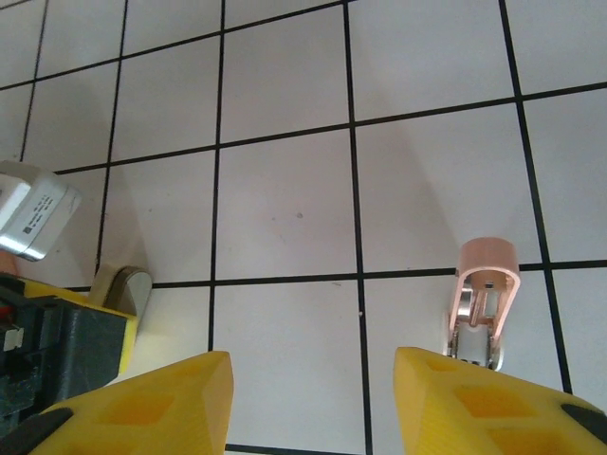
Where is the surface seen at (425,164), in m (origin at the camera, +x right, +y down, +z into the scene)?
(0.075, -0.041, 0.229)

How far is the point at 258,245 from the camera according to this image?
0.249m

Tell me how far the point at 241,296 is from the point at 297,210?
0.067 m

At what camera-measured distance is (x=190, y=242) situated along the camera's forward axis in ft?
0.870

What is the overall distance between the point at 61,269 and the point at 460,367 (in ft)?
1.021

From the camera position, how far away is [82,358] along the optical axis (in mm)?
192

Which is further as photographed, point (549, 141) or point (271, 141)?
point (271, 141)

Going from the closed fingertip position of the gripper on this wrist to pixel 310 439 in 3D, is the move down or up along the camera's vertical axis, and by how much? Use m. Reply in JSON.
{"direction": "down", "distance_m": 0.085}

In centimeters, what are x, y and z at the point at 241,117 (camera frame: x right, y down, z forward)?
(-4.6, -8.4, 27.6)

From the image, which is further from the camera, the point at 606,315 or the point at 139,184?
the point at 139,184

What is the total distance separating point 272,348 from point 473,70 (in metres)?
0.214

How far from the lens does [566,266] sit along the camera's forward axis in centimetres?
19.5

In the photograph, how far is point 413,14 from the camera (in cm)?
25.3

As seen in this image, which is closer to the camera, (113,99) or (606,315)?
(606,315)

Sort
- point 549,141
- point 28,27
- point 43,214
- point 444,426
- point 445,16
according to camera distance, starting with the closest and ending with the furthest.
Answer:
point 444,426 < point 43,214 < point 549,141 < point 445,16 < point 28,27

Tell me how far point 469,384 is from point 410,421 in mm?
17

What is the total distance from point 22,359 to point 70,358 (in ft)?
0.067

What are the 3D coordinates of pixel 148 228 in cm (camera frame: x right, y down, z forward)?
(-11.5, -0.2, 27.8)

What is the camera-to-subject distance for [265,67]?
0.915 feet

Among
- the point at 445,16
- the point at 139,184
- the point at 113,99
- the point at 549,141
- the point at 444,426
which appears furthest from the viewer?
the point at 113,99

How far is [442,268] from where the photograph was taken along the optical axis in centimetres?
21.3

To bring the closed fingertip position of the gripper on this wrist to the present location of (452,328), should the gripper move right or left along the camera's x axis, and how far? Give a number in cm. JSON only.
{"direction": "right", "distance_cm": 7.0}

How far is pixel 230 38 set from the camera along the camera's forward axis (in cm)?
29.5

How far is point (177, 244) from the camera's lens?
26.8 cm

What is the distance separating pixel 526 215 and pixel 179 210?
0.737 feet

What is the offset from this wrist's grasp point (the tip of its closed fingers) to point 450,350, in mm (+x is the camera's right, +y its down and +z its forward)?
(76, 29, 105)

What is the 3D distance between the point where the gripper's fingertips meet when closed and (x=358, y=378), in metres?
0.133
